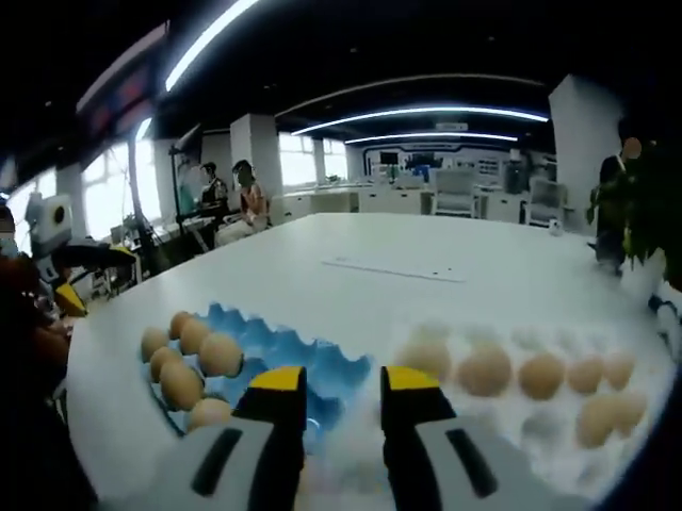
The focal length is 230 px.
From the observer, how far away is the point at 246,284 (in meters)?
0.399

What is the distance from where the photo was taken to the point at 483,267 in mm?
372

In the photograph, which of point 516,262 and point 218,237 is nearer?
point 516,262

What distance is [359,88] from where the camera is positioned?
302.7cm

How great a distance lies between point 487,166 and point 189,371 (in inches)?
278.72

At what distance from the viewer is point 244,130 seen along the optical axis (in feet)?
11.319

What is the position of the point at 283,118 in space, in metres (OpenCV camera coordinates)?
(-1.359, -3.277, 4.184)

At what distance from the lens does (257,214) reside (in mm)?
2104

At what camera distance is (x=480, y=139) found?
481.3 cm

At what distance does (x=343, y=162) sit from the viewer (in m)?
6.129

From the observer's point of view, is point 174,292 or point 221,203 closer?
point 174,292

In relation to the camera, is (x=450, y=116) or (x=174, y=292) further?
(x=450, y=116)

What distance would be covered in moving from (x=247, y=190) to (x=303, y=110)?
313.3 centimetres

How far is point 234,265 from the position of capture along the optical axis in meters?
0.506

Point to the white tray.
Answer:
[554,426]

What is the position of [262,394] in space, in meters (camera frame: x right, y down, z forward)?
(-0.032, 0.052, 0.073)

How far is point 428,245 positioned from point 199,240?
6.797ft

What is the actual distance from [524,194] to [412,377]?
9.608 ft
